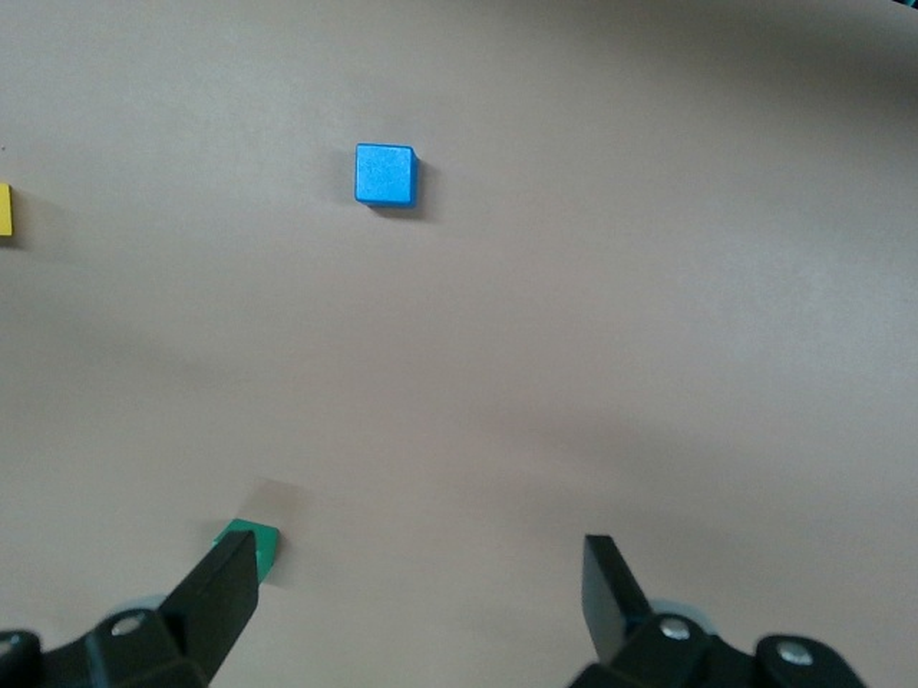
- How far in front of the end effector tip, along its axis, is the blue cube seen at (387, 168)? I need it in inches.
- 13.3 in.
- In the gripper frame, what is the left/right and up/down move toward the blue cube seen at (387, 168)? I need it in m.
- Left by 0.050 m / up by 0.176 m.
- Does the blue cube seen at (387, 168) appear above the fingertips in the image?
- Yes.
